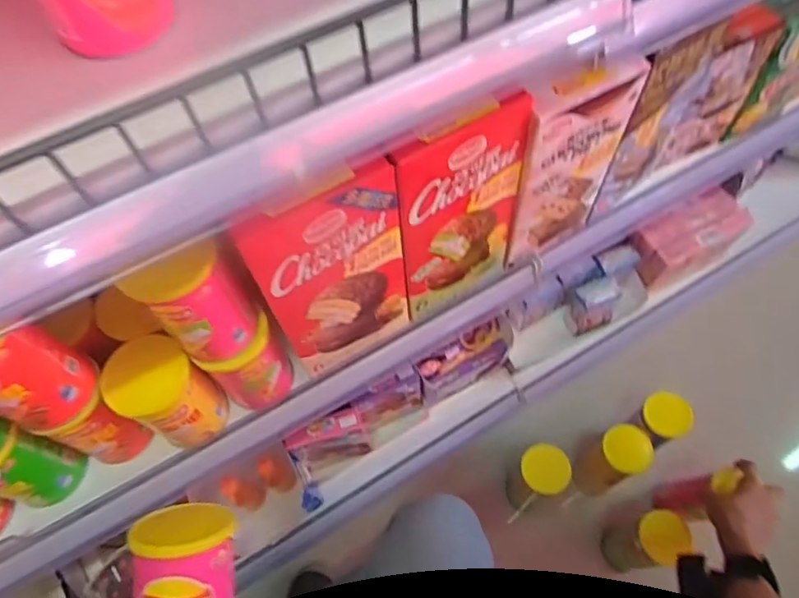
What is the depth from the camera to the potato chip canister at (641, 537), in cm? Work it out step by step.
Edge pixels: (600, 546), (691, 534)
Physical size across the line of sight: about 14.0 cm
Apparent size = sqrt((691 - 600)^2 + (546 - 534)^2) = 92 px
Focal length: about 550 px
Distance = focal length * physical size / apparent size = 550 * 14.0 / 92 = 83.7 cm
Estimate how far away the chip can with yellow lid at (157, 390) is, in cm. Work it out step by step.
Edge pixels: (117, 348), (206, 441)
Physical size across the line of sight: about 11.5 cm
Apparent size = sqrt((206 - 117)^2 + (441 - 348)^2) = 129 px
Distance = focal length * physical size / apparent size = 550 * 11.5 / 129 = 49.0 cm
